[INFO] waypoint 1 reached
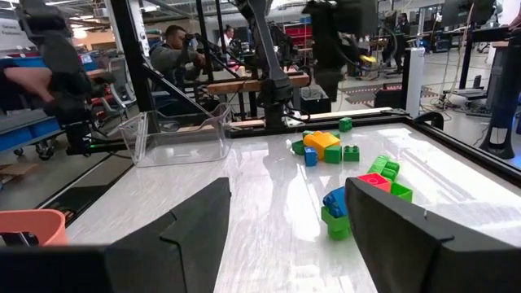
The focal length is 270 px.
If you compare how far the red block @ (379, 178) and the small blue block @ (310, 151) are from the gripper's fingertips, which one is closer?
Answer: The red block.
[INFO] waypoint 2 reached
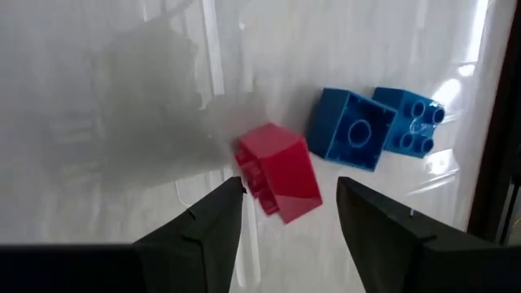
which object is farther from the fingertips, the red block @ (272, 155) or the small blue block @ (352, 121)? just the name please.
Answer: The small blue block.
